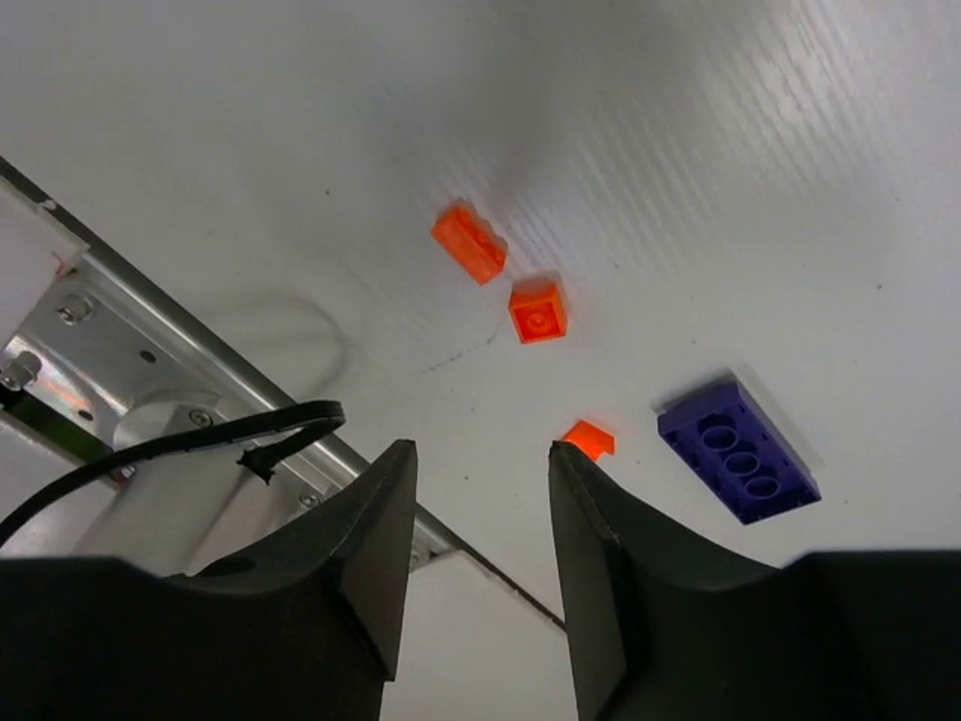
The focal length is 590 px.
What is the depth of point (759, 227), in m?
0.172
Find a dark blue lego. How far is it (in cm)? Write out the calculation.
Position in the image: (715, 428)
Edge pixels: (706, 482), (775, 429)
Size in the image = sqrt((775 - 706)^2 + (482 - 429)^2) = 87 px
Actual size ≈ 3.3 cm
Distance = focal length * actual size / size in the image = 590 * 3.3 / 87 = 22.4 cm
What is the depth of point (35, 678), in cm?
3.0
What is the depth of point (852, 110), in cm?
14.9
